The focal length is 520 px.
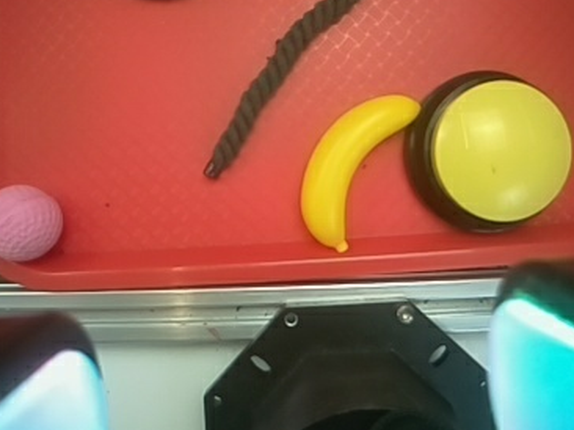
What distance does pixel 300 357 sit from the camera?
0.268 m

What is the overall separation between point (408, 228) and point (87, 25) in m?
0.213

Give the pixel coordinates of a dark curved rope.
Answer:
(309,25)

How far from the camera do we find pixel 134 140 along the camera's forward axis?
28.5 cm

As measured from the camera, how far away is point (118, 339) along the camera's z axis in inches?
11.34

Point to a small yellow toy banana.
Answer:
(347,170)

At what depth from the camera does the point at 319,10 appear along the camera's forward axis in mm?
276

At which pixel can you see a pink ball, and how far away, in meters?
[19,222], 0.256 meters

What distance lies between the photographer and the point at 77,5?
0.280 metres

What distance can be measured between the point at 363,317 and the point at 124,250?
0.133 metres

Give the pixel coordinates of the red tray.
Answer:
(61, 72)

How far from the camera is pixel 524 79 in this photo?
283 mm

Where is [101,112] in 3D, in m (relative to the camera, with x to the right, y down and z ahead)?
(-0.103, -0.056, 0.284)

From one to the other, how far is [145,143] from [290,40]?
0.322ft

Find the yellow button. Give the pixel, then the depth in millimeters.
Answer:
[497,149], 250 millimeters

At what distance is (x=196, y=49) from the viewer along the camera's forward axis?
282 millimetres

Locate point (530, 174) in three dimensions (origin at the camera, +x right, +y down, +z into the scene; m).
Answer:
(0.121, -0.019, 0.250)

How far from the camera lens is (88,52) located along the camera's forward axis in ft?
0.924
